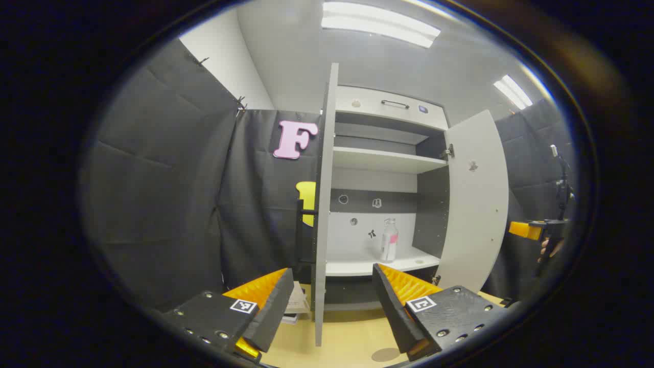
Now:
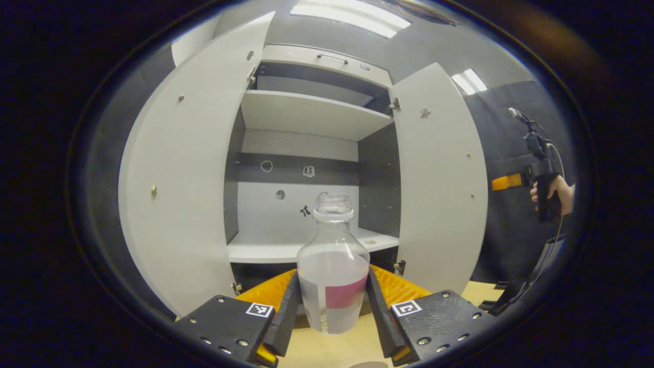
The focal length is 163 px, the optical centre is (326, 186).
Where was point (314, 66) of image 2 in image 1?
[380, 116]
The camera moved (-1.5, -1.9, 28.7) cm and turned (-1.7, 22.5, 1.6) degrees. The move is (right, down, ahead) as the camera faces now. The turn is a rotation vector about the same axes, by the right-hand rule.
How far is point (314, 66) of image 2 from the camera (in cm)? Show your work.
Same point in image 1: (380, 116)
Lens distortion: too large to triangulate
Estimated depth ≈ 26.2 cm
